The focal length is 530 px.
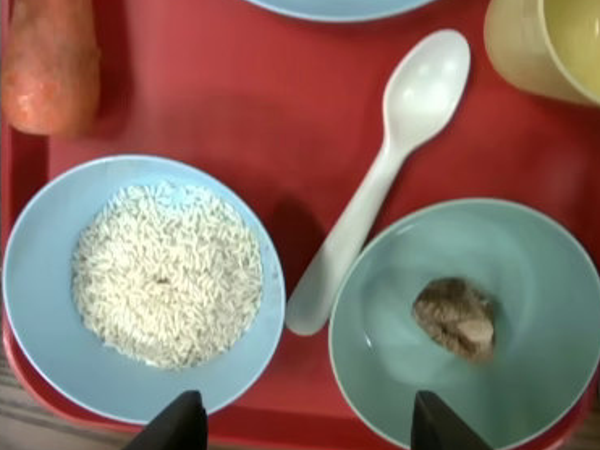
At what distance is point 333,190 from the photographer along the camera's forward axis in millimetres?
254

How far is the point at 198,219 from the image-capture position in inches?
9.89

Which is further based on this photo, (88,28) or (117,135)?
(117,135)

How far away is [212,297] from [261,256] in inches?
1.19

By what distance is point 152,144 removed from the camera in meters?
0.253

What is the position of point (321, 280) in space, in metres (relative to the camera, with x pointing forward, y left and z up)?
(0.255, -0.010, -0.027)

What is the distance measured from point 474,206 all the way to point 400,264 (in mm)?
58

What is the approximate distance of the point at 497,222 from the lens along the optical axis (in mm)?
235

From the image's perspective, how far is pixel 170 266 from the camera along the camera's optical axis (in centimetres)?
24.9

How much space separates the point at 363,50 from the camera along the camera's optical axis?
242 mm

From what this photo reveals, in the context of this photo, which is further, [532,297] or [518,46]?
[532,297]

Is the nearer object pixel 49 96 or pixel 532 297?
pixel 49 96

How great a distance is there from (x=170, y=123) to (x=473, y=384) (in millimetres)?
199

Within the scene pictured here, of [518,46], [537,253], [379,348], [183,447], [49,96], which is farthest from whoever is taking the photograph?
[379,348]

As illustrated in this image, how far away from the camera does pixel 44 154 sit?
0.834 ft

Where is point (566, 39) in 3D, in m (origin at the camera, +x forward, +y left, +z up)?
(0.234, -0.121, 0.084)

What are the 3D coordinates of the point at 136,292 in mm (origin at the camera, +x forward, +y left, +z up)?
(249, 77, -32)

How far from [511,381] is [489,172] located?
0.104 meters

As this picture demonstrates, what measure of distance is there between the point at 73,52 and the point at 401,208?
159 mm

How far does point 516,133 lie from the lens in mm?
246

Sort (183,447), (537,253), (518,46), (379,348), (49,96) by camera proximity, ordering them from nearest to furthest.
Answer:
1. (183,447)
2. (518,46)
3. (49,96)
4. (537,253)
5. (379,348)

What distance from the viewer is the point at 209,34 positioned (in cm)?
24.3

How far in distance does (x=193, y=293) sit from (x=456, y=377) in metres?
0.141
